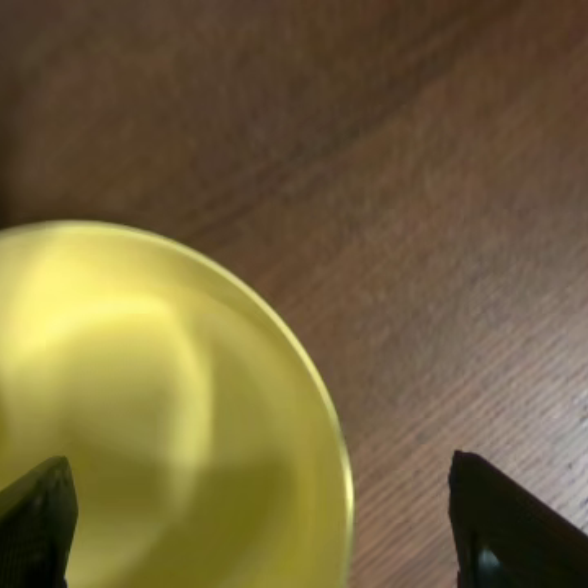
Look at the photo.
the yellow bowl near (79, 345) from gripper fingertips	8.5 centimetres
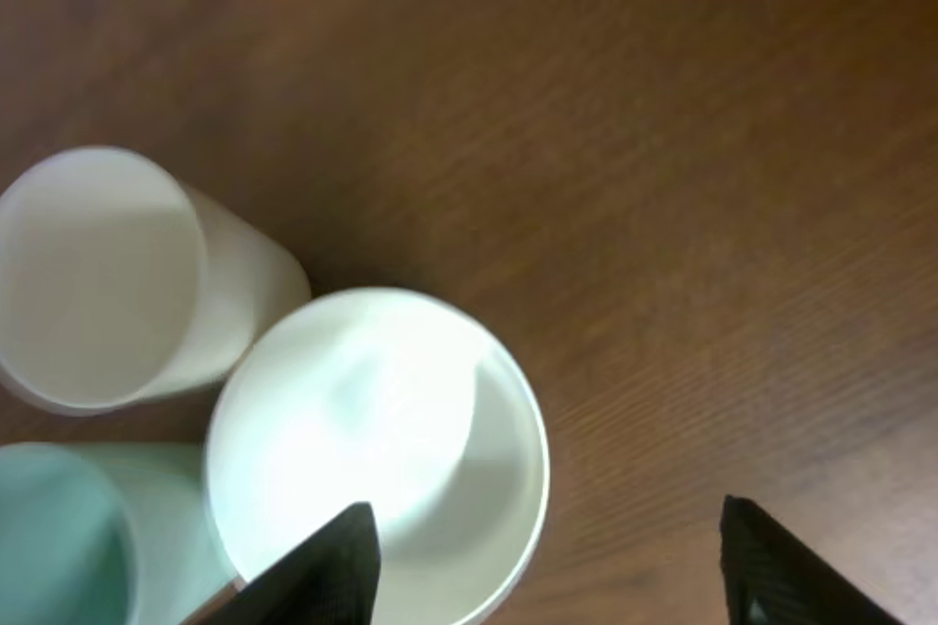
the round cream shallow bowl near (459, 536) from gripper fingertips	14.9 centimetres
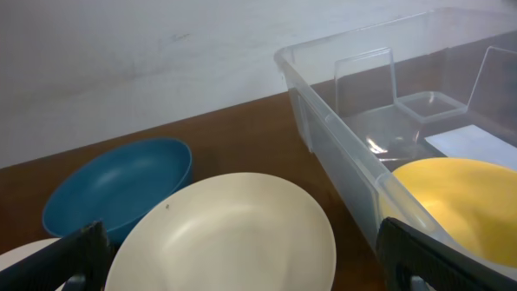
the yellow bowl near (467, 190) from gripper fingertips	25.4 centimetres
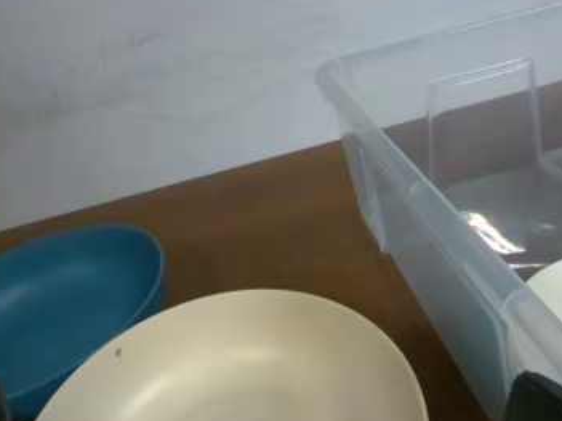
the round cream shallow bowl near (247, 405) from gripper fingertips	23.1 centimetres
